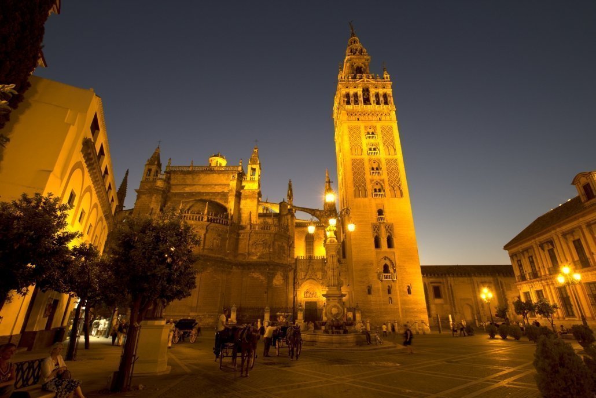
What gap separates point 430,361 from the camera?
10859 mm

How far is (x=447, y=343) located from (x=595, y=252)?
13.3m

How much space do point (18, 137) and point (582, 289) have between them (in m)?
36.2

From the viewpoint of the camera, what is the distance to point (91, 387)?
6.45 m

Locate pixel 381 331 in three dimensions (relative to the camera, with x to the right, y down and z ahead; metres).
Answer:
(8.48, 13.38, 27.67)

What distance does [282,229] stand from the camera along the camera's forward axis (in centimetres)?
3328

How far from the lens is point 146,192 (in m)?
33.3

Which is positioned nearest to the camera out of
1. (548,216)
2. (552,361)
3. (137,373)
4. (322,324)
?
(552,361)

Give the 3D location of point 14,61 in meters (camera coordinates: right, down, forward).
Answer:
(-10.40, -5.04, 10.02)

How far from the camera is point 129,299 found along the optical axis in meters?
15.6

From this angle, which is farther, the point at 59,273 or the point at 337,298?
the point at 337,298

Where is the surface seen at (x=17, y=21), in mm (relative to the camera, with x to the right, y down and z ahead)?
(-10408, -6560, 10109)

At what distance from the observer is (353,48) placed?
4925 centimetres

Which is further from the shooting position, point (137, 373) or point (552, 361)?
point (137, 373)

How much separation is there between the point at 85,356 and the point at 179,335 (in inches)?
256

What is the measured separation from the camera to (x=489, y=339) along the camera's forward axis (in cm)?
2073

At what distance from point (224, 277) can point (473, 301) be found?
3534 cm

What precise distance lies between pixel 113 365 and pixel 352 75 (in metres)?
46.0

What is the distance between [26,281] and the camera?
23.8ft

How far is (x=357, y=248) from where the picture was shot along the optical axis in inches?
1243

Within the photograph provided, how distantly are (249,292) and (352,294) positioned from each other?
1155 centimetres

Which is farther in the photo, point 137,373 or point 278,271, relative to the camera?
point 278,271

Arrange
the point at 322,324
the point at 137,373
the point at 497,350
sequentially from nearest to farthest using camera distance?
the point at 137,373, the point at 497,350, the point at 322,324
